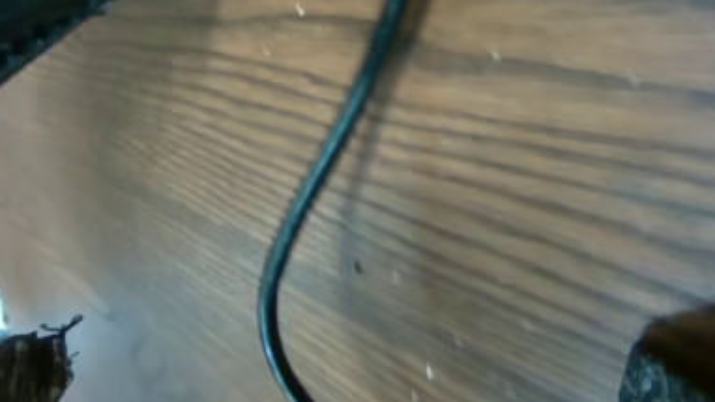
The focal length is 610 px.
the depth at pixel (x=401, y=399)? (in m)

Somewhere near 0.154 m.

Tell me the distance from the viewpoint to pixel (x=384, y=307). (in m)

0.149 m.

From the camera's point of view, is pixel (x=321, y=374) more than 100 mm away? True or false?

True

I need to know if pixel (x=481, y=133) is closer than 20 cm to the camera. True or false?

True

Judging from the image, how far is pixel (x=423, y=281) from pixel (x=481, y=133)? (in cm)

It's about 3.9 cm.

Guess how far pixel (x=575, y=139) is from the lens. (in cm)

Around 9.7 cm.

